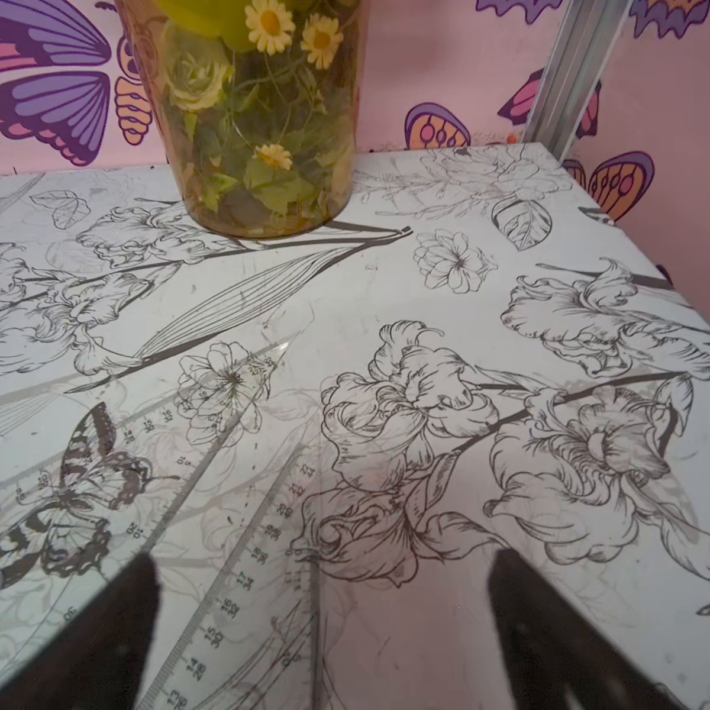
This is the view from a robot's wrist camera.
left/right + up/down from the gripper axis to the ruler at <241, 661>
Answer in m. The gripper should go 0.031 m to the left and 0.075 m down.
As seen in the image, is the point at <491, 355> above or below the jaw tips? In the image, the point at <491, 355> is above the jaw tips.
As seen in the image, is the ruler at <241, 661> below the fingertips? Yes.
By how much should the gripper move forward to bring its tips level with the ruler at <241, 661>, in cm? Roughly 2.1 cm.
